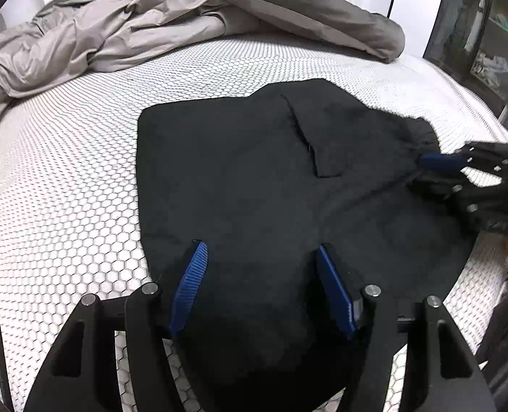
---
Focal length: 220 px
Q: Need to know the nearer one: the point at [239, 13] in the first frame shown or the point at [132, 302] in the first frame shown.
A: the point at [132, 302] in the first frame shown
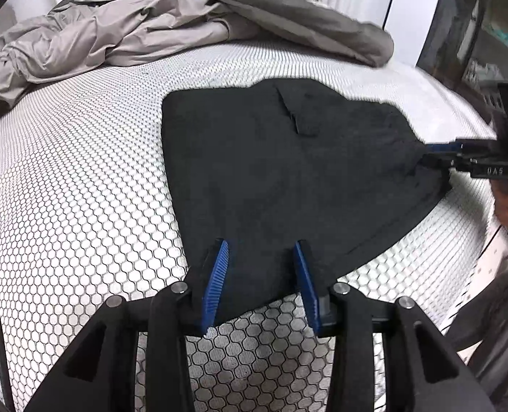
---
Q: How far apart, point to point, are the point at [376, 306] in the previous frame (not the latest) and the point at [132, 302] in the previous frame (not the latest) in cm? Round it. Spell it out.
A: nine centimetres
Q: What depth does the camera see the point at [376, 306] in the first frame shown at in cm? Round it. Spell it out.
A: seven centimetres
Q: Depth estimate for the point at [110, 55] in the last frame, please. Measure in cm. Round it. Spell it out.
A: forty-two centimetres
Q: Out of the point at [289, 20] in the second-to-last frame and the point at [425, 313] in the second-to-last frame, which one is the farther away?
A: the point at [289, 20] in the second-to-last frame
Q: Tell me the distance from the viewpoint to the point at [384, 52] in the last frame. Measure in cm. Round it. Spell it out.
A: fifty-three centimetres
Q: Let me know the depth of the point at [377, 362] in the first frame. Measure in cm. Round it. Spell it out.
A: four centimetres
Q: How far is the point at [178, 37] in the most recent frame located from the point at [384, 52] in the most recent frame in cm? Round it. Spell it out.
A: sixty-eight centimetres
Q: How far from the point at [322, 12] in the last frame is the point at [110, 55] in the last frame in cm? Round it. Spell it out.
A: sixty-four centimetres
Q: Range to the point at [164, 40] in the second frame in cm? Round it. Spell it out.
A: forty-six centimetres
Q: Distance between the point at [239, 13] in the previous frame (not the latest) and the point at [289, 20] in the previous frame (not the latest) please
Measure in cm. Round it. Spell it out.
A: fourteen centimetres
